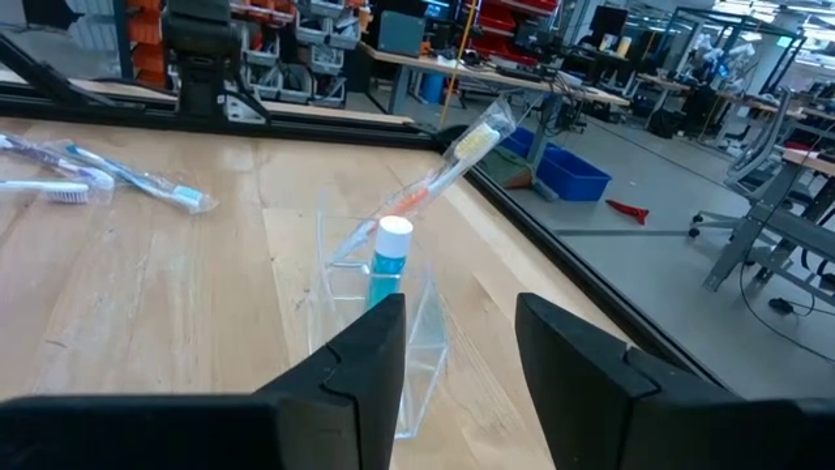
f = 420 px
Scanning the photo from top to bottom, do you reach the blue tube at pixel (389, 261) after the station at pixel (425, 332)? Answer in JSON.
=> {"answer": "no"}
With pixel rows counted downward from the top edge, which has the larger row number, the wrapped brush at pixel (449, 165) or the blue tube at pixel (389, 261)? Answer in JSON.
=> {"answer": "the blue tube"}
